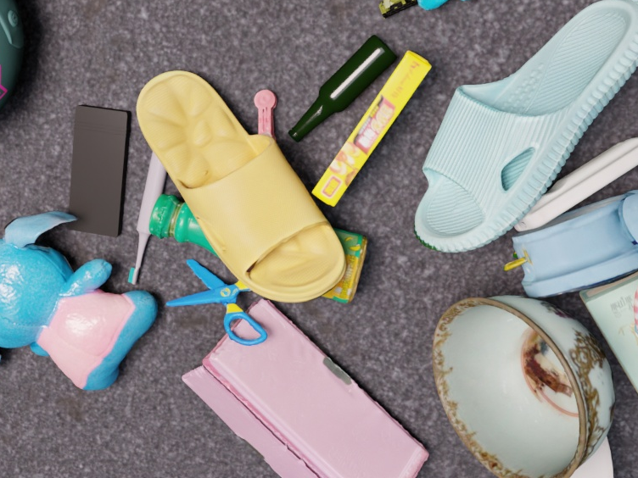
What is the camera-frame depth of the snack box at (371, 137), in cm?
71.4
